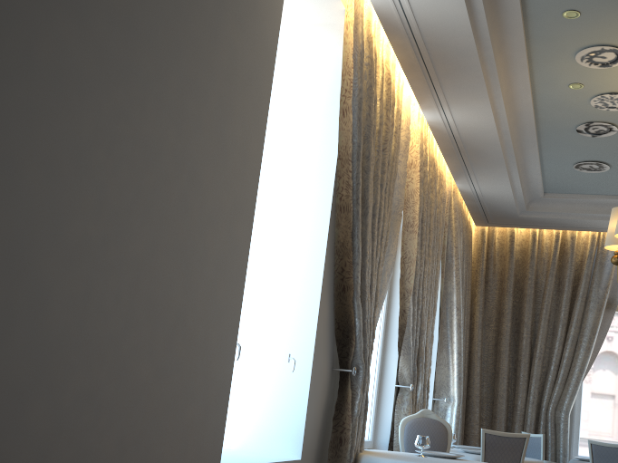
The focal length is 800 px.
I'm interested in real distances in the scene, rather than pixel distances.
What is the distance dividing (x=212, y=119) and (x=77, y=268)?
1.28 metres

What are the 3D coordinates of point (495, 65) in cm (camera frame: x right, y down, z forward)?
(157, -139, 676)

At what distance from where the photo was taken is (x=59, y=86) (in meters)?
2.91

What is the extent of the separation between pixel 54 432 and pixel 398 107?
505 centimetres

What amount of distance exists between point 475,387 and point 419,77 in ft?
19.1

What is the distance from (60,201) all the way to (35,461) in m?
0.93

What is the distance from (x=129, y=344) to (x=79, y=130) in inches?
36.7

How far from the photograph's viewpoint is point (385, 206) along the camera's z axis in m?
6.83

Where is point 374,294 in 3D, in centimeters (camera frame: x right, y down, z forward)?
(53, 51, 649)

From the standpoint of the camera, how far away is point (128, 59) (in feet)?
10.9

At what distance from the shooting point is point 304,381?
18.7ft

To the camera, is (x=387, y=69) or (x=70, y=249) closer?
(x=70, y=249)

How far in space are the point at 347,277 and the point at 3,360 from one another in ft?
11.7

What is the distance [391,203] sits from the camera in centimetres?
716

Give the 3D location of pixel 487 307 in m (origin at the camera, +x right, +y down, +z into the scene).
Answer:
(2.68, 1.14, 11.90)

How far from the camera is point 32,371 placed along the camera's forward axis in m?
2.82

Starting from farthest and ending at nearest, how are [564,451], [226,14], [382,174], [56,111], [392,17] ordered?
[564,451] > [382,174] > [392,17] > [226,14] > [56,111]

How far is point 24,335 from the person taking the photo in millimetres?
2775

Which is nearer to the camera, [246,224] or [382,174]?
[246,224]

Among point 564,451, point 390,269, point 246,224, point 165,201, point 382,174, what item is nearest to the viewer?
point 165,201

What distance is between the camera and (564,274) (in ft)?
37.7

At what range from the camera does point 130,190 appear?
3372mm

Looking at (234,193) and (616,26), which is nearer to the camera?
(234,193)
